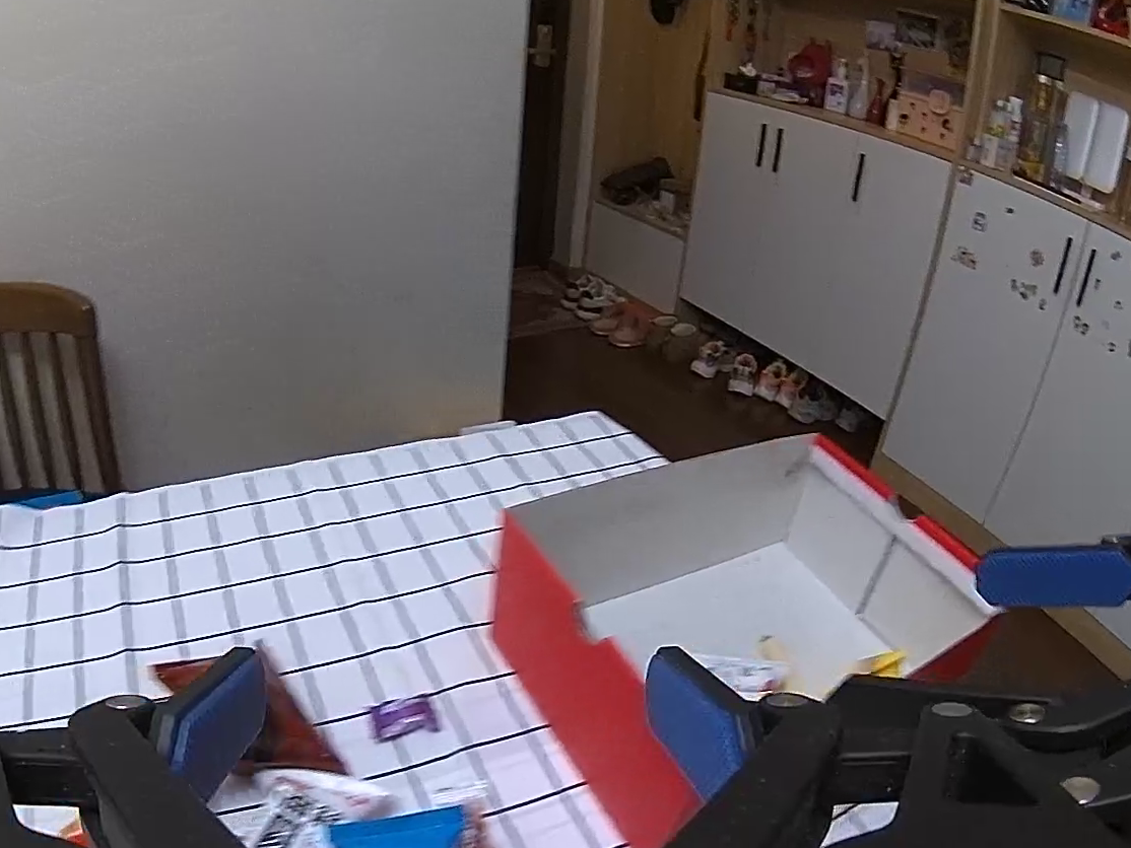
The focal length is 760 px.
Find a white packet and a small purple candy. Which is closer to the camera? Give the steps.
White packet: pixel (309, 807), depth ≈ 32.7 cm
Small purple candy: pixel (405, 718), depth ≈ 42.1 cm
Compare the depths: 32.7 < 42.1
Answer: white packet
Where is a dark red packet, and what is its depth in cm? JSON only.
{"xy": [293, 731], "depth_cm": 38.4}
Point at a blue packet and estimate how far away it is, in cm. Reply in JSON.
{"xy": [405, 838], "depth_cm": 31.5}
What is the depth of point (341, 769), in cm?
39.3
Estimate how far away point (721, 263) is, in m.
2.341
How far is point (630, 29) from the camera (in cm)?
254.0
